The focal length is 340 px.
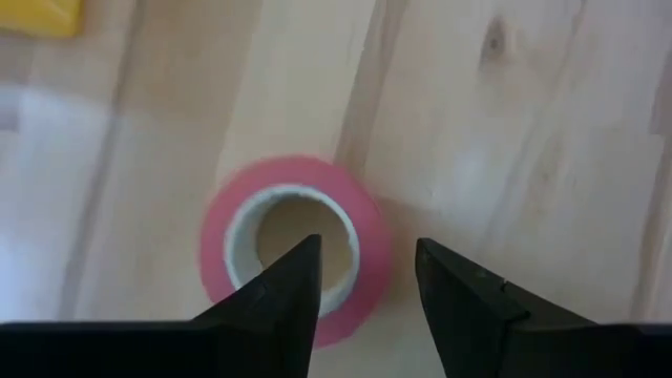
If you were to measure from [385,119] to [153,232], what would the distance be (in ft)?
0.426

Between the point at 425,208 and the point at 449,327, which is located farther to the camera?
the point at 425,208

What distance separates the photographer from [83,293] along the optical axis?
0.174 meters

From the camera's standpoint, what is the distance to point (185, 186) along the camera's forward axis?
0.565ft

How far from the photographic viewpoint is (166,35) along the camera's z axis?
0.176 meters

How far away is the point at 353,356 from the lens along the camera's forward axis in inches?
6.11

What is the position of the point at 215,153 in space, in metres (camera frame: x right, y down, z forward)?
(-0.062, -0.020, 0.172)

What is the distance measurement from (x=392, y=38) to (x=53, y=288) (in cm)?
21.6

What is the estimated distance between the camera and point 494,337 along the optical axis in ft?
0.206

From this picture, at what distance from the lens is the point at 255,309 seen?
0.062 meters

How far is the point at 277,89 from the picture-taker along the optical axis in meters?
0.171

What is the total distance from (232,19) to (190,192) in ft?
0.301

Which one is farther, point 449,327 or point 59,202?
point 59,202

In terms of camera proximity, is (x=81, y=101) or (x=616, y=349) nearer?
(x=616, y=349)

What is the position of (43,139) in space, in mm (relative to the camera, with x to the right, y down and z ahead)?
(-158, -29, 179)

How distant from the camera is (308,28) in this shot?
17.1 cm

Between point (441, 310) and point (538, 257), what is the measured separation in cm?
9.6
